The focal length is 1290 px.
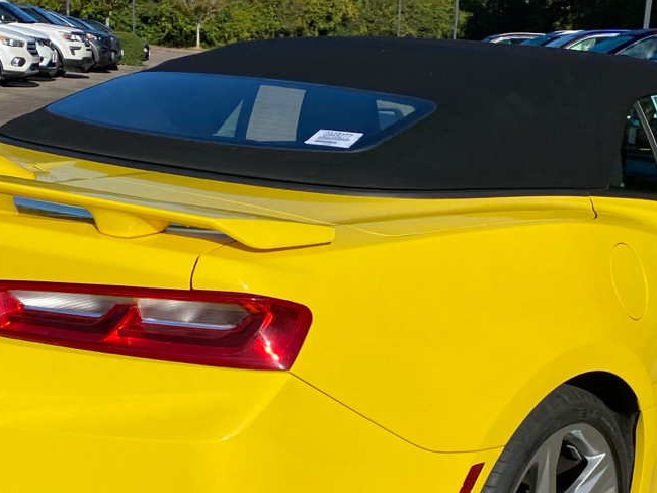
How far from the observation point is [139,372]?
90.0 inches

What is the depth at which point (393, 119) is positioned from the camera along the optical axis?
3324 mm

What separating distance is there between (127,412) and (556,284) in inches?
40.5

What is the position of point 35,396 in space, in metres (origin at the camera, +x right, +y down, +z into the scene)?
(-0.53, 0.27, 2.35)

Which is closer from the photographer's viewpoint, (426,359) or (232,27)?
(426,359)

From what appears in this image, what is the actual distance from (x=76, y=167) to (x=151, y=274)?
983mm

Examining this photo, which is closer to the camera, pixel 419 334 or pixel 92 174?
pixel 419 334

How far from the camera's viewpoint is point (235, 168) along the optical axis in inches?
124

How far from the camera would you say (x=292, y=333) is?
228cm

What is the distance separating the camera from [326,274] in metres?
2.34

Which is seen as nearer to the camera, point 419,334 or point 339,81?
point 419,334

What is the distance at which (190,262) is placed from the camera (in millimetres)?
2281

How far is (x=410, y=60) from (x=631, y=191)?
0.78 metres

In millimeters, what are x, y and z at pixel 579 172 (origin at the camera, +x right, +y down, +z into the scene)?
(640, -187, 3305)

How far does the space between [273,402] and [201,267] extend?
265mm

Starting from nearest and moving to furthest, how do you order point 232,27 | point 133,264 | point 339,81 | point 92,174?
point 133,264 < point 92,174 < point 339,81 < point 232,27

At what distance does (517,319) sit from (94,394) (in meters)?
0.90

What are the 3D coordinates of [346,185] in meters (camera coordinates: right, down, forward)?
(0.04, -0.14, 3.03)

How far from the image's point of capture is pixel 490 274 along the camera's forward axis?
266 centimetres

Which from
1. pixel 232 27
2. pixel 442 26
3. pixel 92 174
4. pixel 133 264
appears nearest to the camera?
pixel 133 264

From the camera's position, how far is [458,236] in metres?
2.67

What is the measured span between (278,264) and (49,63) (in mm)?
24439

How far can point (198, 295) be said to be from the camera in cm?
227
